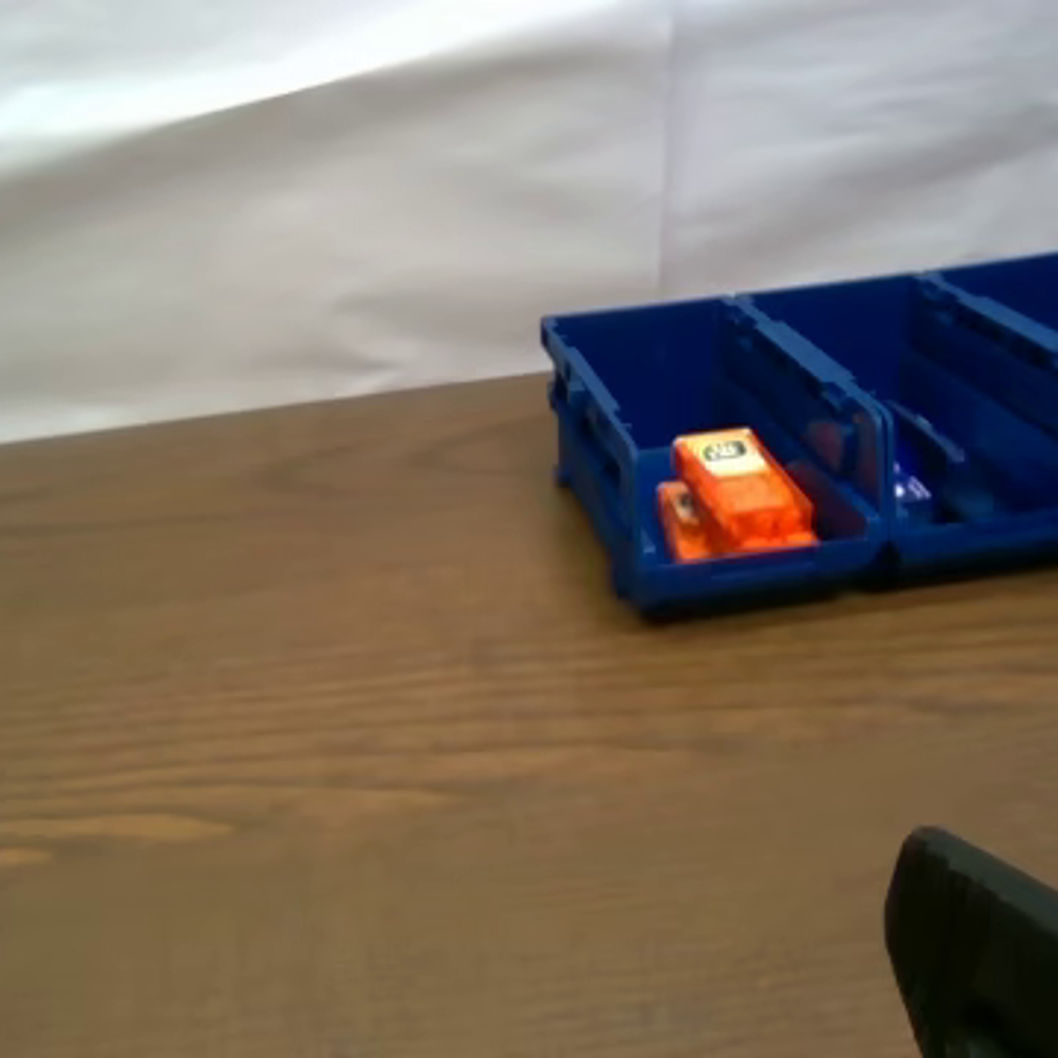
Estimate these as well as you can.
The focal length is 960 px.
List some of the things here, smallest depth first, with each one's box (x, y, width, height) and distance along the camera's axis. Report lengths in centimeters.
- orange box: [673, 429, 141, 121]; 38.5 cm
- orange box: [655, 482, 68, 79]; 41.4 cm

